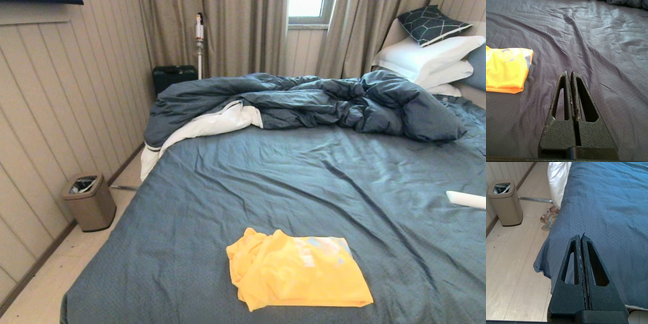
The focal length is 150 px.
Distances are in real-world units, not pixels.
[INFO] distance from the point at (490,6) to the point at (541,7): 269 millimeters.
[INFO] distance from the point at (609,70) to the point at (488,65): 324 millimeters.
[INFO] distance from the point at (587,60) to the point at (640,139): 241 millimeters.
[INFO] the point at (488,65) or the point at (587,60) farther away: The point at (587,60).
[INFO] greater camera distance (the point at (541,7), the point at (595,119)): The point at (541,7).
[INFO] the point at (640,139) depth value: 302 millimeters.
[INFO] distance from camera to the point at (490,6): 736 millimeters.
